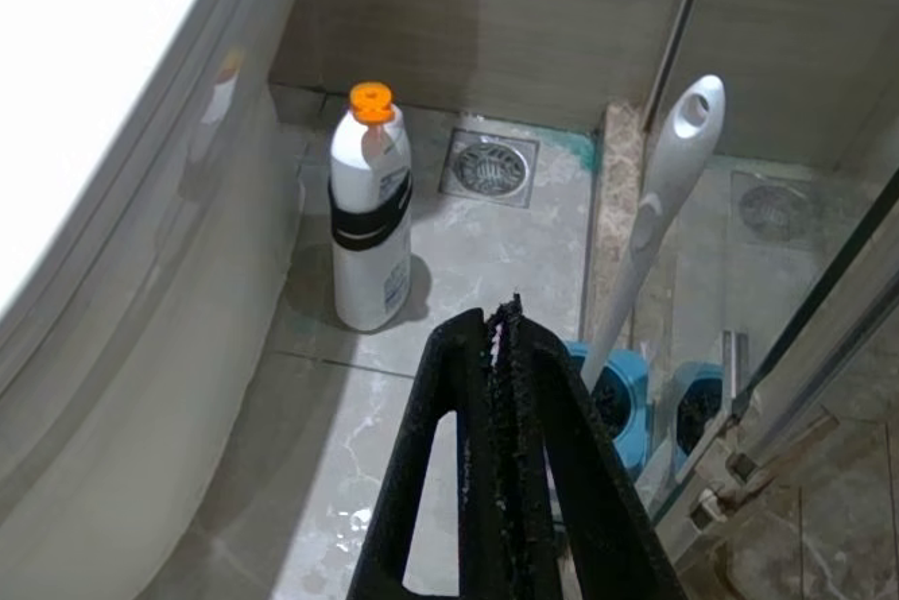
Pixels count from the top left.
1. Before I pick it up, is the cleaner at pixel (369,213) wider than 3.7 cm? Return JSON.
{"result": true}
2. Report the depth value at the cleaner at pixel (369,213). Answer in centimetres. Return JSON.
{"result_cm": 70.3}
